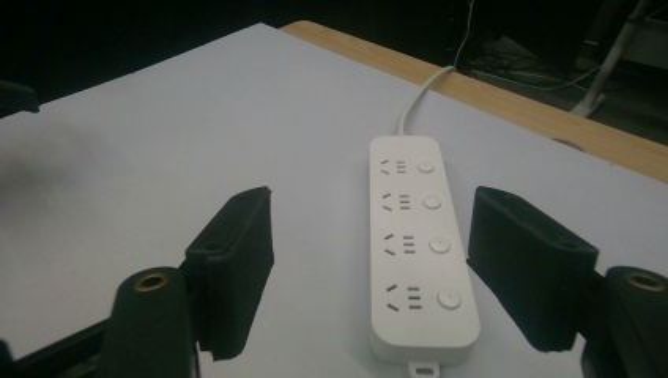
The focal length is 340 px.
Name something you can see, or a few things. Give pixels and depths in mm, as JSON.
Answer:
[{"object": "round button", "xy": [448, 300], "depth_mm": 218}]

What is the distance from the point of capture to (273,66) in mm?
518

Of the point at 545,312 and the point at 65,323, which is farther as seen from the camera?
the point at 65,323

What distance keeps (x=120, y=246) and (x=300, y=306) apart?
173 millimetres

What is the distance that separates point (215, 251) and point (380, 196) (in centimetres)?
22.5

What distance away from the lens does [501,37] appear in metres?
1.873

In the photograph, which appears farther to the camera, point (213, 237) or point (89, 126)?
point (89, 126)

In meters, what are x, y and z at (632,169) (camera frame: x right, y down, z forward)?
(0.321, -0.021, 0.364)

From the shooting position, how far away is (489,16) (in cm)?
172.1

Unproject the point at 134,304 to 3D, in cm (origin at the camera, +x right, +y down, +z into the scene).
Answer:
(-3.4, 2.0, 5.8)

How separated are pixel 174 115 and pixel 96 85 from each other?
0.171 meters

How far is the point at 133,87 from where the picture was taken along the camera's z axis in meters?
0.499

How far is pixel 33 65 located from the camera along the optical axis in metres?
0.507

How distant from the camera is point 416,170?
1.000 ft

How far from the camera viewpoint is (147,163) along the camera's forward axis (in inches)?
14.89

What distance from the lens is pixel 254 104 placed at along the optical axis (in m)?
0.450

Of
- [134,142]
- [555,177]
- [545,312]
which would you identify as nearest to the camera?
[545,312]

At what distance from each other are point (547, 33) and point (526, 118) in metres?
1.368
